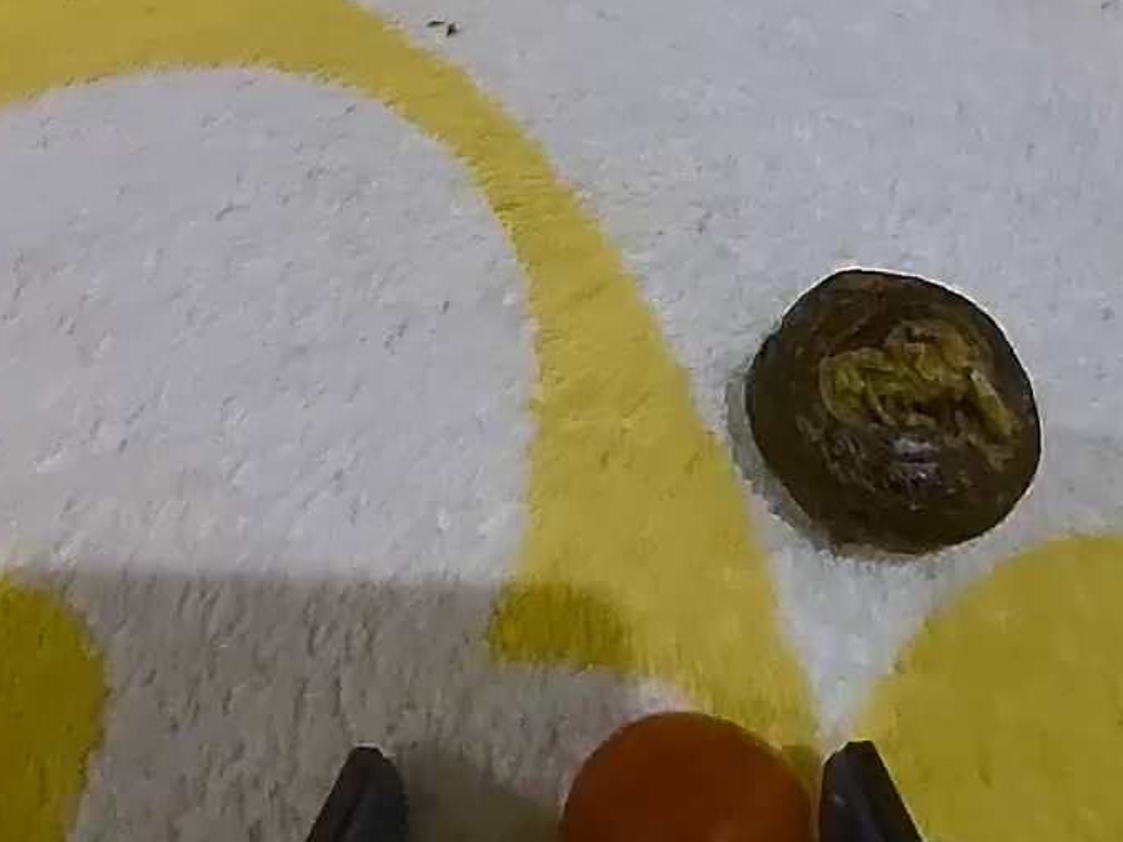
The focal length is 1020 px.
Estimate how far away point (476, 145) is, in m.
0.151
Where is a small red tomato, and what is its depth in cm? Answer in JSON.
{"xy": [682, 832], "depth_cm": 10.6}
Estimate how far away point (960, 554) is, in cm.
14.3
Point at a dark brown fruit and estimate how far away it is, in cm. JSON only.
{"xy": [894, 411], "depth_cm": 12.6}
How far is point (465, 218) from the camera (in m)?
0.147
